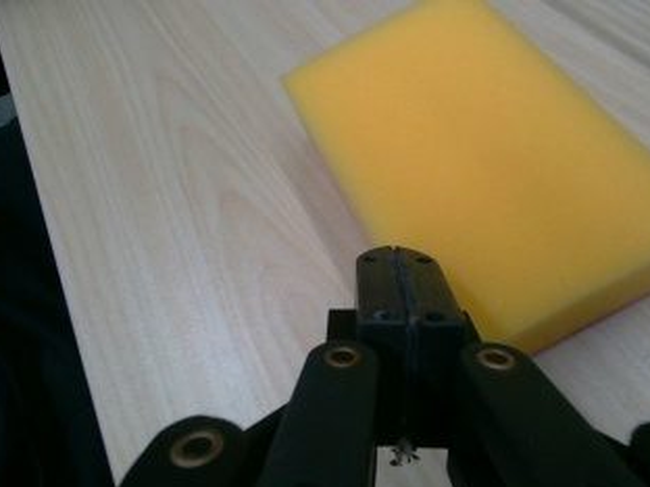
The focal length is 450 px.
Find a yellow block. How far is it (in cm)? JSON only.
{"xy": [496, 177], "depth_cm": 11.6}
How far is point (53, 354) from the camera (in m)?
0.227
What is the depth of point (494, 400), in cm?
6.0
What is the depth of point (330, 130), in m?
0.136
